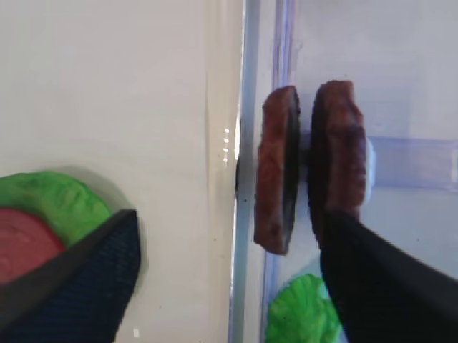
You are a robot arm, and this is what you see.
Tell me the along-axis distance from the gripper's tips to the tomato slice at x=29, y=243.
Something like 9.1 centimetres.
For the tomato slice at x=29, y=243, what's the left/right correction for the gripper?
13.1 centimetres to the left, approximately.
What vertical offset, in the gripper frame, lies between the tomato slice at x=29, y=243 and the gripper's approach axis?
Jog 6.8 centimetres down.
